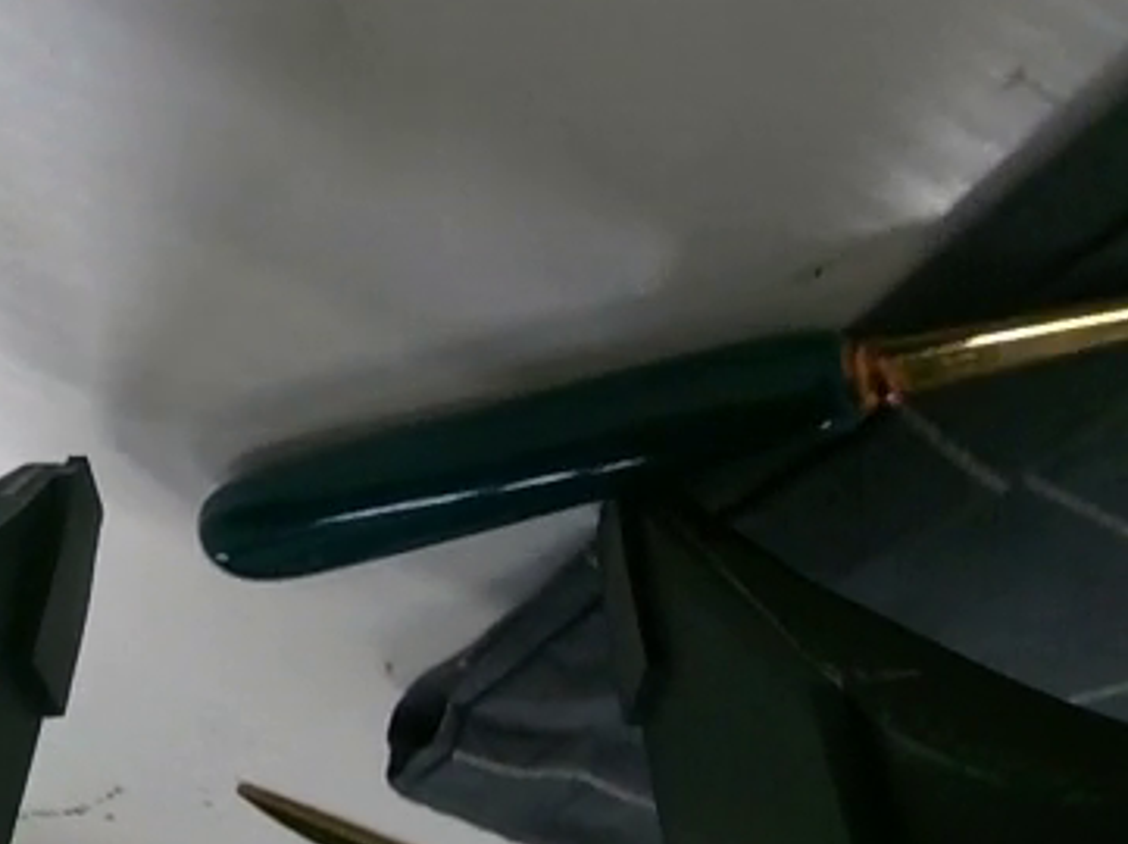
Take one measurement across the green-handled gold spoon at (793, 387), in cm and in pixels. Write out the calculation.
Physical size ≈ 1.1 cm
Endpoints: (781, 338), (807, 437)
Size in the image = √((807 - 781)² + (437 - 338)²) = 102 px
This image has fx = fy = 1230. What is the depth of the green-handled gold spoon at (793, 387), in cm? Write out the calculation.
Depth = focal length · physical size / size in the image = 1230 · 1.1 / 102 = 13.3 cm
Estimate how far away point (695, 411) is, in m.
0.129
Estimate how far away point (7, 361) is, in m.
0.156
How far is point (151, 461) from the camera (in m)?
0.165
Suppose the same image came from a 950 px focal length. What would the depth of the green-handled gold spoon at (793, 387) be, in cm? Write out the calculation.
Depth = focal length · physical size / size in the image = 950 · 1.1 / 102 = 10.2 cm
